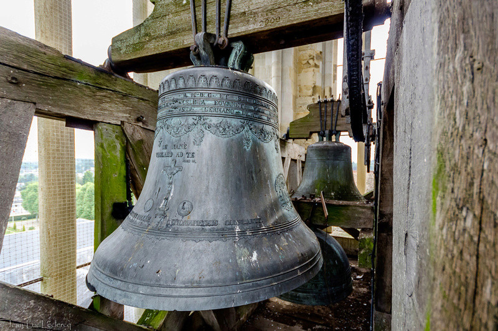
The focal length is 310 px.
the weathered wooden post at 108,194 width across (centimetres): 15
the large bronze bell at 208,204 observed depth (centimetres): 117
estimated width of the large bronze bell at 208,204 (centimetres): 94
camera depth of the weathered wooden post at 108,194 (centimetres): 165
